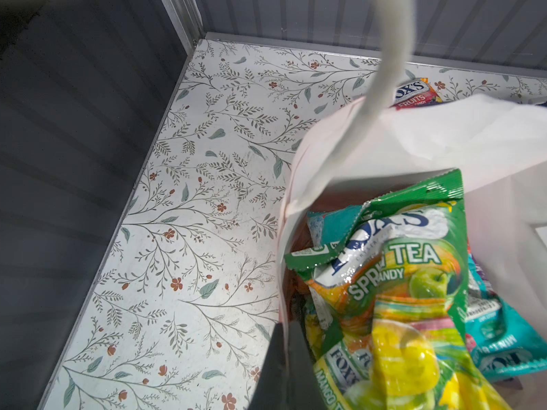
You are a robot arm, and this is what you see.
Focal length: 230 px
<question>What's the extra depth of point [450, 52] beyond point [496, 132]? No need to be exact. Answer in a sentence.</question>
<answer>Point [450, 52] is farther by 325 millimetres.</answer>
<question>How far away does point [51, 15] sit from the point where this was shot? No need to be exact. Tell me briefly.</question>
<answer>Depth: 301 millimetres.</answer>
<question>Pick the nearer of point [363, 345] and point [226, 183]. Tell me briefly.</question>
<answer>Going with point [363, 345].</answer>
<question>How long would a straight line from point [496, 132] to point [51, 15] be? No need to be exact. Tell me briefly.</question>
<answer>473 millimetres or so.</answer>
